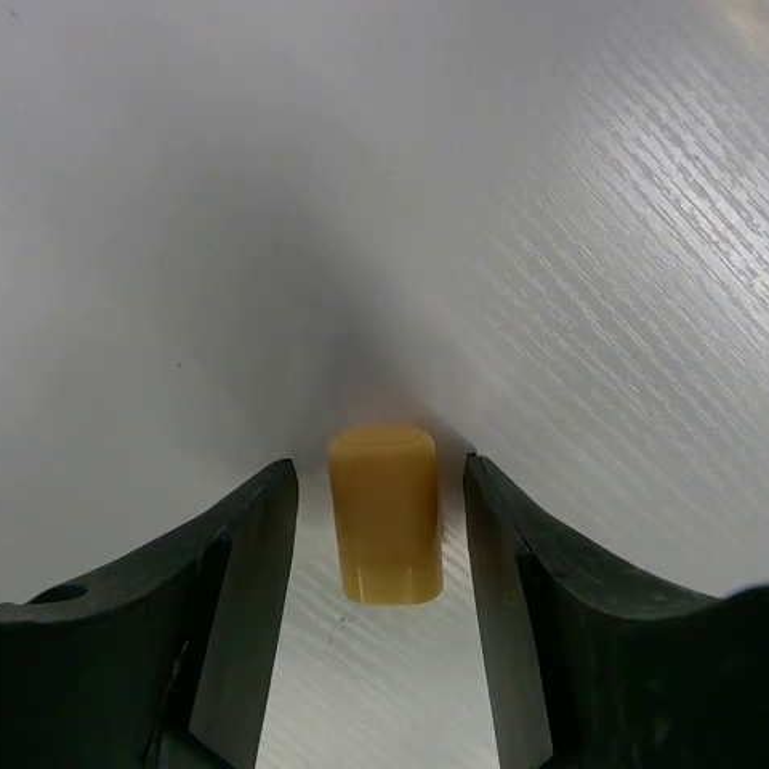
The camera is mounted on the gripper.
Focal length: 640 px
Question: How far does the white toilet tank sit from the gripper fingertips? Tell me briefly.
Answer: This photo doesn't show any white toilet tank.

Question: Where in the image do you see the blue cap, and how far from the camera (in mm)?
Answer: I can't find the blue cap in this picture.

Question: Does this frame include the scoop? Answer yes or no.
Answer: No.

